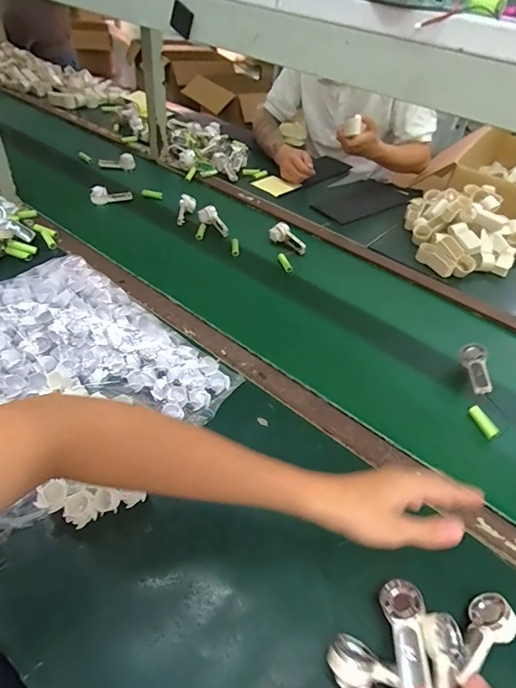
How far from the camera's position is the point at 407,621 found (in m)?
0.392

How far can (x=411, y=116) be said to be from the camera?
1187 millimetres

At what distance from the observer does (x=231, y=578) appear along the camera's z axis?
43.1 centimetres

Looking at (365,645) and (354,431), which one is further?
(354,431)

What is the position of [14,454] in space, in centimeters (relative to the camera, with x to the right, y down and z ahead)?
(-18.7, 8.5, 31.4)

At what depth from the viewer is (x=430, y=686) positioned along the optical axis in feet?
1.163

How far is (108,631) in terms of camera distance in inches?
15.53

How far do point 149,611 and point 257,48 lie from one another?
57.4 cm

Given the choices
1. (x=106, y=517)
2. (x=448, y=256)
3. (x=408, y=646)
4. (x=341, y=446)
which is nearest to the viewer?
(x=408, y=646)

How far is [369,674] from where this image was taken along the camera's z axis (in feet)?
1.180

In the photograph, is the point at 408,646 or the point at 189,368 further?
the point at 189,368

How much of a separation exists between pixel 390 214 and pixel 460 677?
1001 millimetres

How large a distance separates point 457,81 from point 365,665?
502 millimetres

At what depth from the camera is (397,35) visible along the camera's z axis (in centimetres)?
32.1

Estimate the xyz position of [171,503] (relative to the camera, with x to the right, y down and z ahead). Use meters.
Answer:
(-0.101, 0.187, 0.478)

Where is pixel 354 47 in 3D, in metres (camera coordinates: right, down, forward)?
(0.083, -0.255, 0.351)

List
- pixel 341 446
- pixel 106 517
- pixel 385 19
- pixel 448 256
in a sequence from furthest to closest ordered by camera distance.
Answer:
pixel 448 256 → pixel 341 446 → pixel 106 517 → pixel 385 19

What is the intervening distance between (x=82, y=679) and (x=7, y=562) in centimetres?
14.0

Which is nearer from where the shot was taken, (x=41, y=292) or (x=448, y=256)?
(x=41, y=292)

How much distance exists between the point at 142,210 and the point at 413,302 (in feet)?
2.262

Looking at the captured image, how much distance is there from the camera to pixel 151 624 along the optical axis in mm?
399

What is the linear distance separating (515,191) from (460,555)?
98.0 centimetres

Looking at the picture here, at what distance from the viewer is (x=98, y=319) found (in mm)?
593
